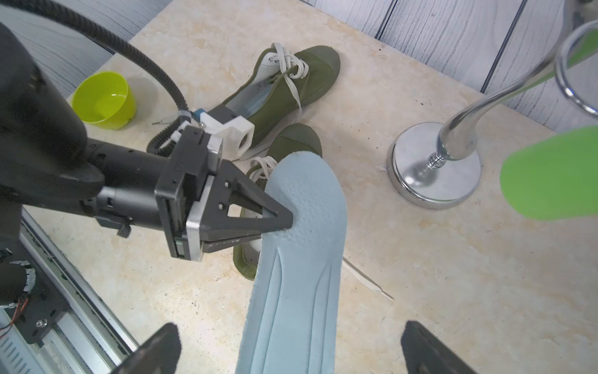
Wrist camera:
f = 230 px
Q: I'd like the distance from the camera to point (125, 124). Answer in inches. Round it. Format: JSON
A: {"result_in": 18}
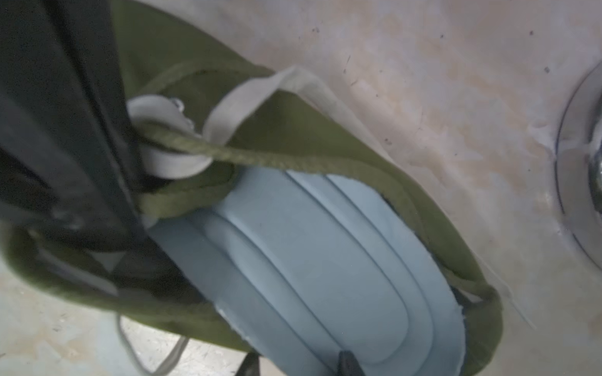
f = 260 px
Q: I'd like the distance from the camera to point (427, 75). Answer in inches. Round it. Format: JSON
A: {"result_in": 6}
